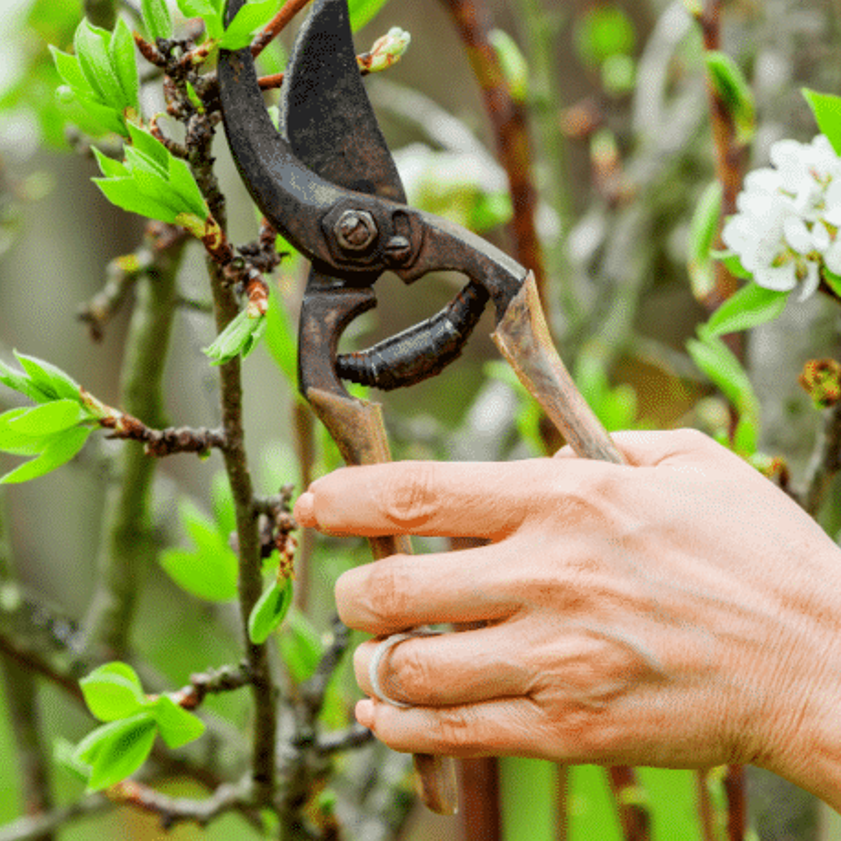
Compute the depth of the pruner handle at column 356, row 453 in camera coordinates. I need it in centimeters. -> about 36.2 centimeters
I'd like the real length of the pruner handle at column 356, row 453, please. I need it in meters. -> about 0.099 meters
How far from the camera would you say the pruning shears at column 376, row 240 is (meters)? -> about 0.366 meters
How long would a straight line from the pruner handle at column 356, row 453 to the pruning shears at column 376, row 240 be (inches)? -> about 2.0 inches
